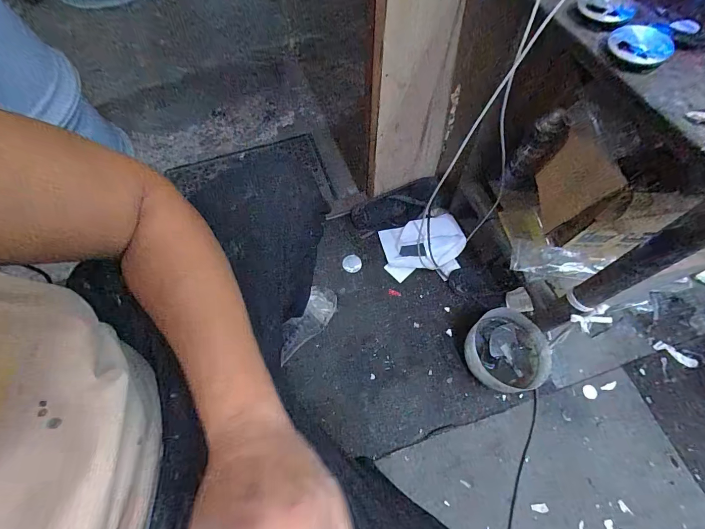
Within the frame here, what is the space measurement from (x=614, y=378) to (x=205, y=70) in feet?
5.15

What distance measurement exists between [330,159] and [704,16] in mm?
776

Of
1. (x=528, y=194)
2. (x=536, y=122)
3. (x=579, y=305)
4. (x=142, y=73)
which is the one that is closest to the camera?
(x=579, y=305)

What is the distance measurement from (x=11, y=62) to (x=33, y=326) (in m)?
0.71

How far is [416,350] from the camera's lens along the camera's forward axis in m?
0.78

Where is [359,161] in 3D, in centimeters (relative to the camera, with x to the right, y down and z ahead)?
(1.9, -28.7, 95.7)

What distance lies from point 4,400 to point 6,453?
30 mm

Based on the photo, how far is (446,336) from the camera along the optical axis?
791 millimetres

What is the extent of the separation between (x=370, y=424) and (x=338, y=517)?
49.0 cm

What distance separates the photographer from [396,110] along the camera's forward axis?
0.71 m

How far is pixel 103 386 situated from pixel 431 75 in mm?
691

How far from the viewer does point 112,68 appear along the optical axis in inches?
48.78

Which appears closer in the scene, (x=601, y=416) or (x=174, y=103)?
(x=601, y=416)

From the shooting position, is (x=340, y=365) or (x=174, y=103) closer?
(x=340, y=365)

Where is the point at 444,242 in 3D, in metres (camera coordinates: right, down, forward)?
(0.232, -0.057, 0.866)

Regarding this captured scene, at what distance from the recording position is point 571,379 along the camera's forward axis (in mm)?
741

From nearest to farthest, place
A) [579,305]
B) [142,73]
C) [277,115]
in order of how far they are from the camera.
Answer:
[579,305], [277,115], [142,73]

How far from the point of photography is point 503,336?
752 millimetres

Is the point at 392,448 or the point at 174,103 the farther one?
the point at 174,103

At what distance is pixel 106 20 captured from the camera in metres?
1.24

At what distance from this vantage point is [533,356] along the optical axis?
74.8 cm

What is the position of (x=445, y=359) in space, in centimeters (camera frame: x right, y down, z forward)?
(20.8, 21.2, 76.3)

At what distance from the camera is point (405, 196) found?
849 millimetres
